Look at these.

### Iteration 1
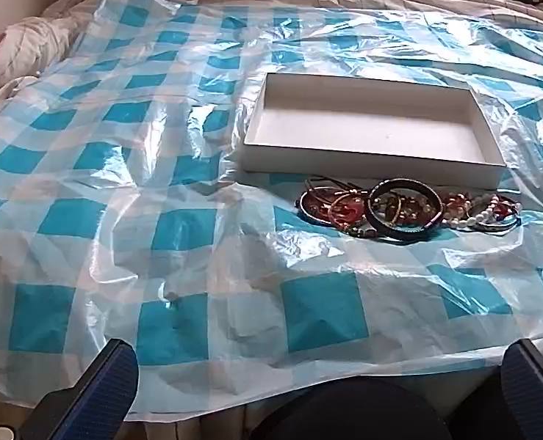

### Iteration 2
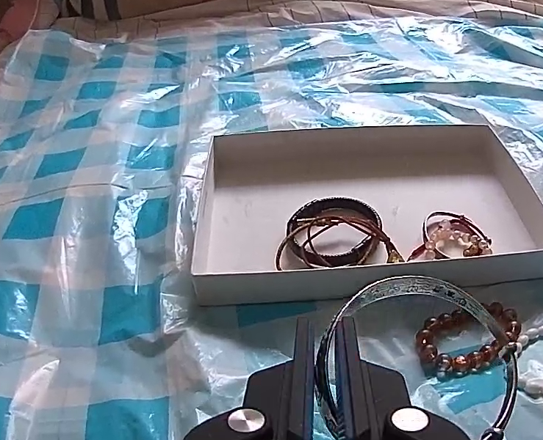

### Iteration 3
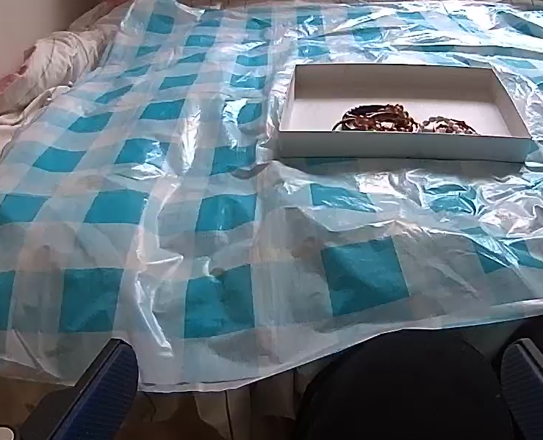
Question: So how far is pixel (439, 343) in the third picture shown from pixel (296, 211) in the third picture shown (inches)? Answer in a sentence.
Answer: I get 6.8 inches.

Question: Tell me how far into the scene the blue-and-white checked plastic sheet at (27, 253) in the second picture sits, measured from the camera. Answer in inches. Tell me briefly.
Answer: 14.2 inches from the camera.

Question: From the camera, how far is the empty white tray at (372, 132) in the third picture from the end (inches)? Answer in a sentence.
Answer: The depth is 21.8 inches.

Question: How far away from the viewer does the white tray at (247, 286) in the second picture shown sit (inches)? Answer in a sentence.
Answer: It's roughly 12.4 inches from the lens.

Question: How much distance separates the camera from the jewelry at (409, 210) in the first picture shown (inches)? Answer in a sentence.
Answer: That's 17.0 inches.

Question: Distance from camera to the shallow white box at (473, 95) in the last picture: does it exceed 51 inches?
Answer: nope

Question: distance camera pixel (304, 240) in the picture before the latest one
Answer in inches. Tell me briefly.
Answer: Maybe 14.7 inches.

